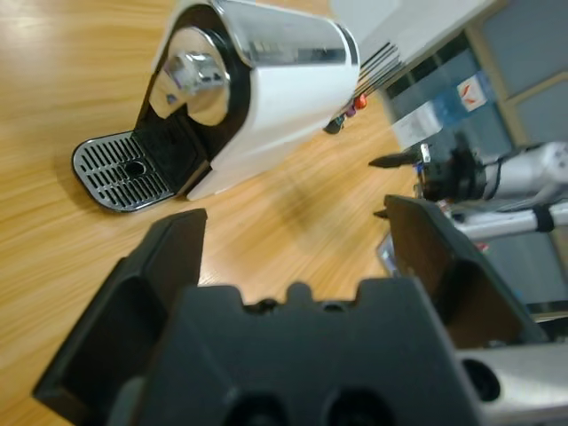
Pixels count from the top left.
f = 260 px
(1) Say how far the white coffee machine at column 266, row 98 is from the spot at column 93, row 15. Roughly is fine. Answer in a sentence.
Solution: The distance separating the white coffee machine at column 266, row 98 and the spot at column 93, row 15 is roughly 0.32 m.
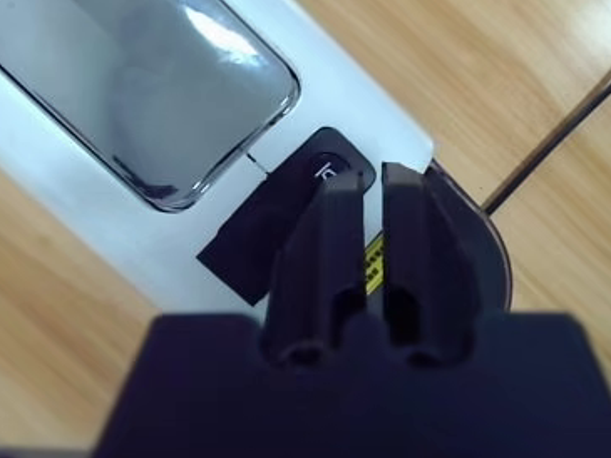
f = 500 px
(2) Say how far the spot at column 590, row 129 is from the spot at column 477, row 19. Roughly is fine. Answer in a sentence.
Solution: The distance separating the spot at column 590, row 129 and the spot at column 477, row 19 is roughly 0.12 m.
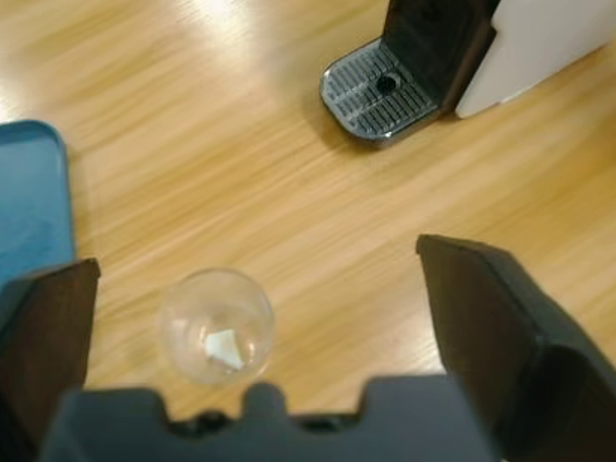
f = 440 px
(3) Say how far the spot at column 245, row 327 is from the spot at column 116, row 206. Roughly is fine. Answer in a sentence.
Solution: The distance separating the spot at column 245, row 327 and the spot at column 116, row 206 is roughly 0.16 m.
